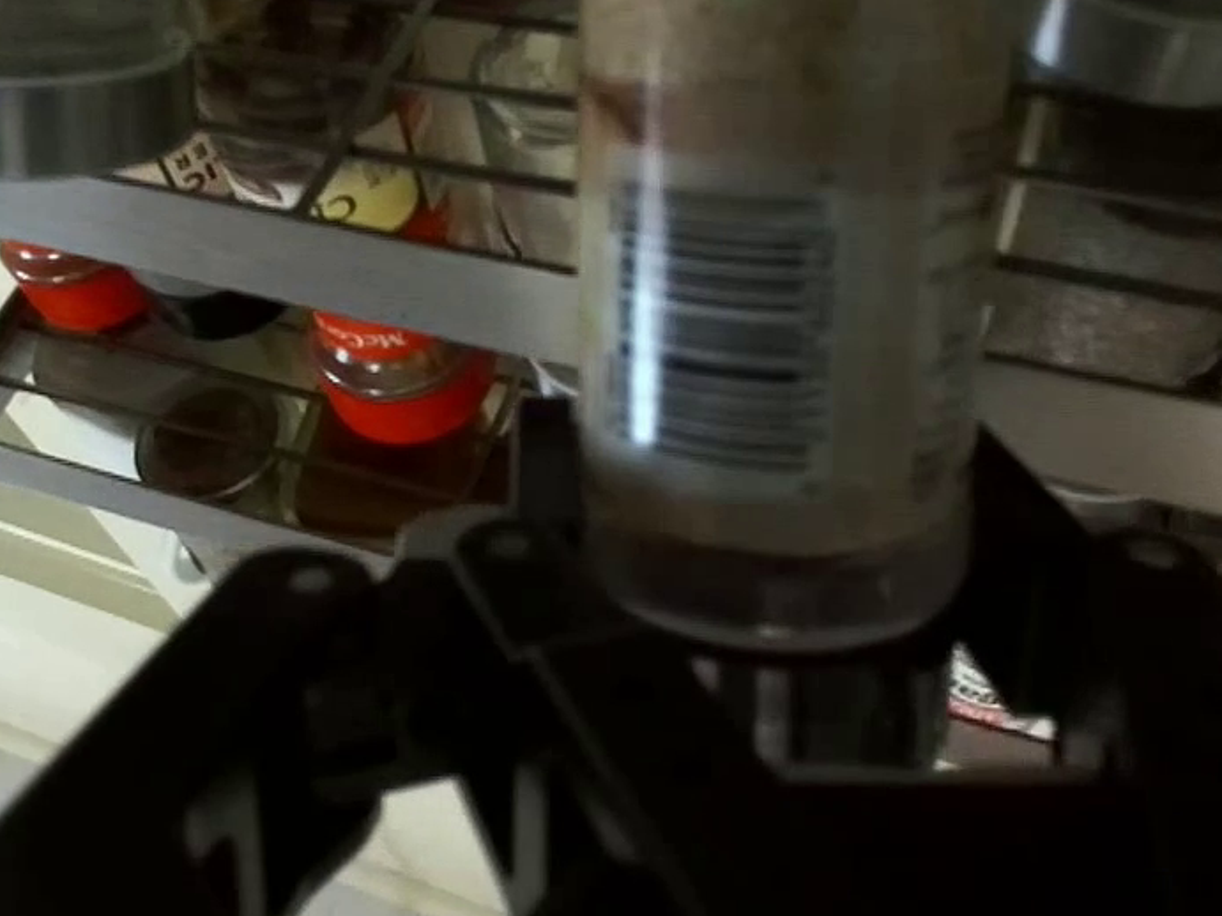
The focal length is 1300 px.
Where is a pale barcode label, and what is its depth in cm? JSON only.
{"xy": [717, 352], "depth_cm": 12.1}
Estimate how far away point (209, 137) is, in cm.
23.4
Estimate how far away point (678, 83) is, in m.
0.114
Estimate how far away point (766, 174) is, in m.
0.114
